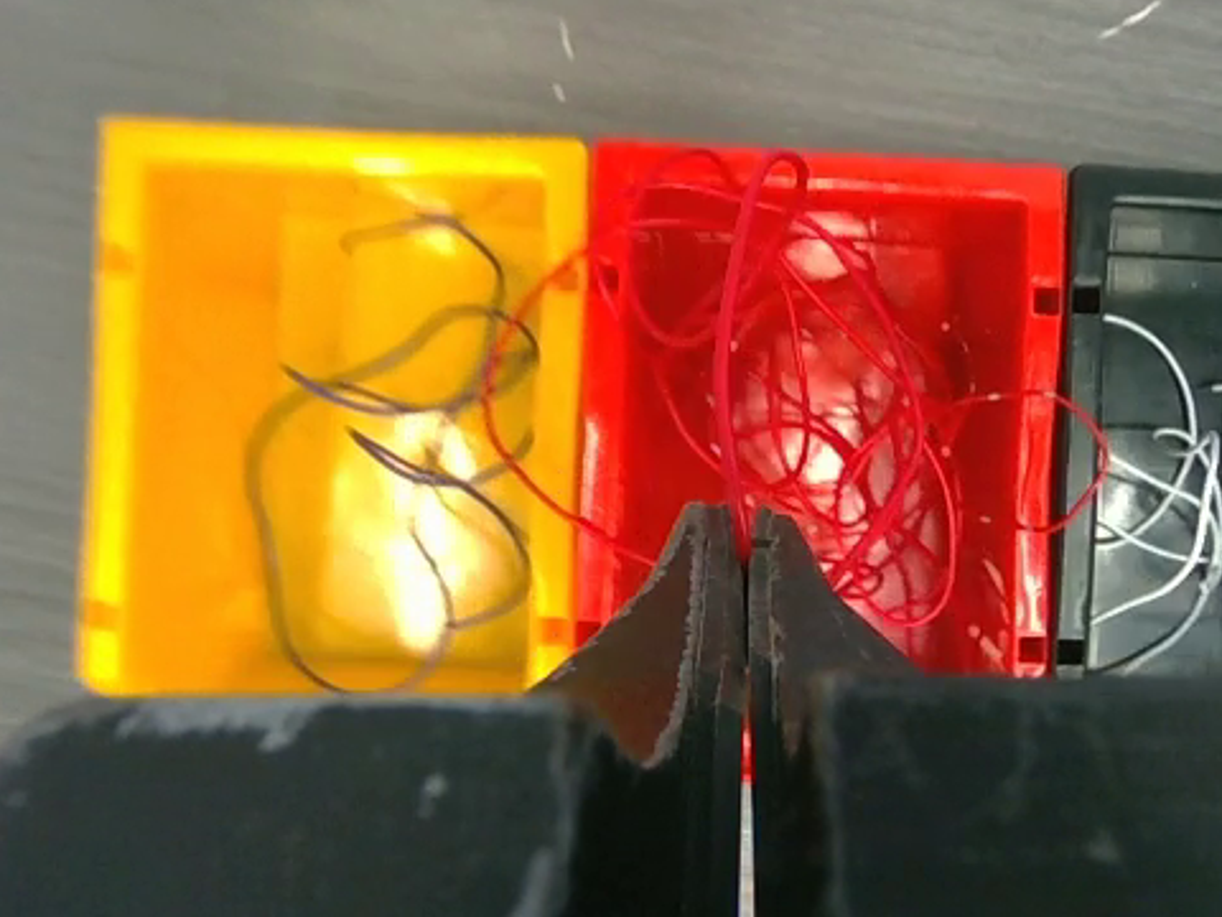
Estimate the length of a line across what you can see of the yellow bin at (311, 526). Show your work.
Actual span ≈ 12.0 cm
Edges: (91, 405), (577, 427)
Span in pixels = √((577 - 91)² + (427 - 405)²) = 486 px
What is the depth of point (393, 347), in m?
0.319
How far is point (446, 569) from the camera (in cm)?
32.0
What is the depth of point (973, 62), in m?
0.326
